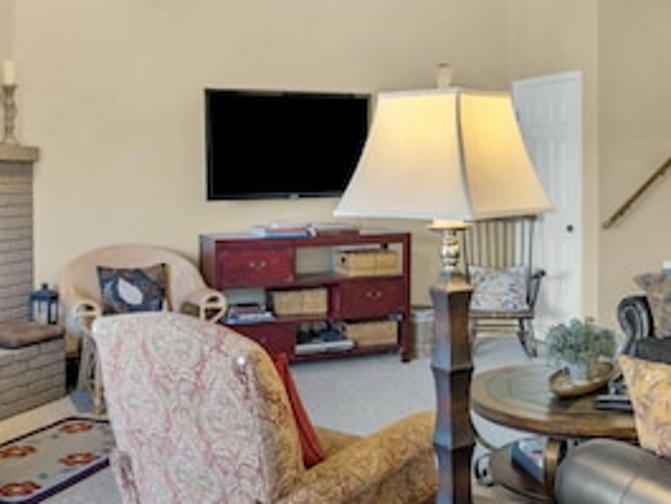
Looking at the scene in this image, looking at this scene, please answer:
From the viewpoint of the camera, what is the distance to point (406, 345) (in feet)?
19.8

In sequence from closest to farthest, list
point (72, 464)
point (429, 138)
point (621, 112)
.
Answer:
point (429, 138) → point (72, 464) → point (621, 112)

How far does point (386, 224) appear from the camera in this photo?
6.34 metres

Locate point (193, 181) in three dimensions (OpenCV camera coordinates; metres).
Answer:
(-0.96, -0.50, 5.98)

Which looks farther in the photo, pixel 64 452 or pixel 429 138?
pixel 64 452

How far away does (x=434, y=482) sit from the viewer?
8.68ft

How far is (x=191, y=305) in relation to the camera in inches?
218

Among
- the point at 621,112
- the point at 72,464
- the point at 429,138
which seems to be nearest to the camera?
the point at 429,138

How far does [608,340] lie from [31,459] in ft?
8.71

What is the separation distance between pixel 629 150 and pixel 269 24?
271cm

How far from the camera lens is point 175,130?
233 inches

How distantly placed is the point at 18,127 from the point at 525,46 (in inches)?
146

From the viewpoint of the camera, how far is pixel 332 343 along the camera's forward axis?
19.3 ft

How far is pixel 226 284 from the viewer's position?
18.7 ft

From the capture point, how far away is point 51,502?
364cm

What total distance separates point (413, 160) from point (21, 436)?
3.28 m

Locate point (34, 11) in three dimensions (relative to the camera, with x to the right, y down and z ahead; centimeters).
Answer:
(-194, -157, 560)

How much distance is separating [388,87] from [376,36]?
39 centimetres

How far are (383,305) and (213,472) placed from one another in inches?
147

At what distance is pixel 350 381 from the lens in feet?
18.2

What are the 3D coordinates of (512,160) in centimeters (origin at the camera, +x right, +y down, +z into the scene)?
(41, -21, 197)

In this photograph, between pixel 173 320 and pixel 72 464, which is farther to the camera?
pixel 72 464

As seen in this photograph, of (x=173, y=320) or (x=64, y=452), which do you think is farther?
(x=64, y=452)
